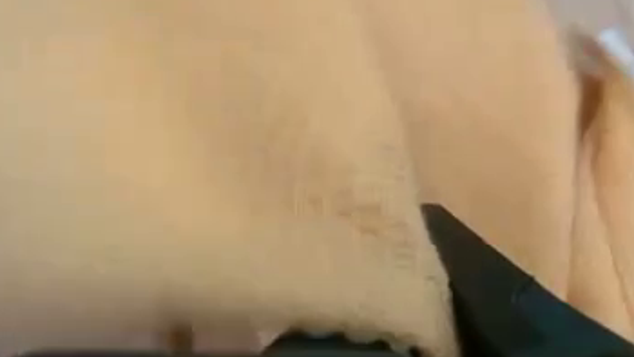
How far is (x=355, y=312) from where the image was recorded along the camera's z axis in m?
0.066

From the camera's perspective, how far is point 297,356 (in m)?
0.037

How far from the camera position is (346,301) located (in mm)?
69

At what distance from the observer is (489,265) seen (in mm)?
77

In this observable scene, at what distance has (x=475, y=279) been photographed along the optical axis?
74mm

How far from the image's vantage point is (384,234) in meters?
0.089

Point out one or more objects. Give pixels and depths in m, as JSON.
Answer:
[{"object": "towel", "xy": [392, 263], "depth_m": 0.079}]
